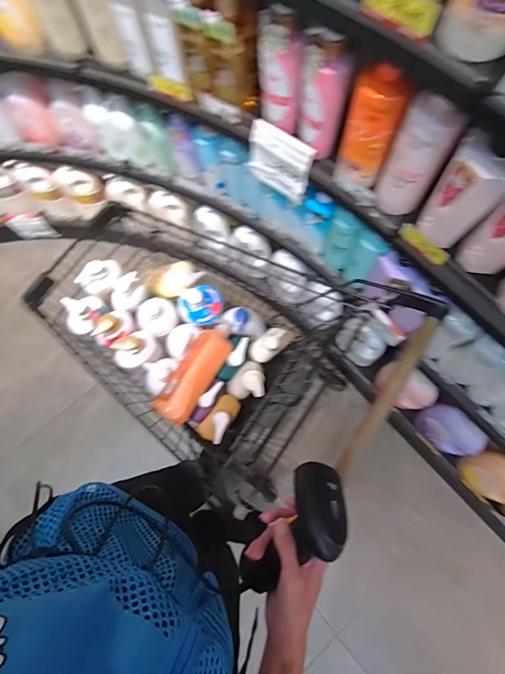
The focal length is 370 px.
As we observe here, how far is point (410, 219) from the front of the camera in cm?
68.6

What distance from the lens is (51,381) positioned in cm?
150.6

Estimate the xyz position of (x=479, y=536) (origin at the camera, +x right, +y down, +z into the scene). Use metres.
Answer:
(0.743, 0.653, 1.201)

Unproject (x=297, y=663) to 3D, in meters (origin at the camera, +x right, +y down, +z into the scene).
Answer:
(0.044, 0.317, 0.357)

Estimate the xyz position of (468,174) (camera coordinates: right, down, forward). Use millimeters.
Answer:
(308, -231, 521)

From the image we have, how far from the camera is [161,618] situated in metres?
0.280

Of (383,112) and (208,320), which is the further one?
(208,320)

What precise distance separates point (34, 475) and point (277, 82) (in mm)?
1502

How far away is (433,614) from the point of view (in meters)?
1.239

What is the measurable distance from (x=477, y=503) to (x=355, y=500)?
39.5 cm

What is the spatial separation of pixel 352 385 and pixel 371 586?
27.57 inches

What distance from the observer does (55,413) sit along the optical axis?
143.4 cm

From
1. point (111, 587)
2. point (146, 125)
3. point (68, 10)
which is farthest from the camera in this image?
point (146, 125)

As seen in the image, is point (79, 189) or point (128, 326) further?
point (79, 189)

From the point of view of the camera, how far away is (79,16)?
0.772 metres

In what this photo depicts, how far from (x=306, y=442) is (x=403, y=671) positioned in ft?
2.638

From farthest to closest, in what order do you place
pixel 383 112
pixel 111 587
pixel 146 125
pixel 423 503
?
pixel 423 503
pixel 146 125
pixel 383 112
pixel 111 587

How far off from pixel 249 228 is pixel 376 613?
1387mm

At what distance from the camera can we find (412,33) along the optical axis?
1.441 ft

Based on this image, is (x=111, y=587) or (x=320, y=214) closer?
(x=111, y=587)

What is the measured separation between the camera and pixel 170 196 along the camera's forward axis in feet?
4.120

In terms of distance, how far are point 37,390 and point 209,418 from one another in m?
0.956

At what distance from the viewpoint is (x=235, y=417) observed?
0.831 meters
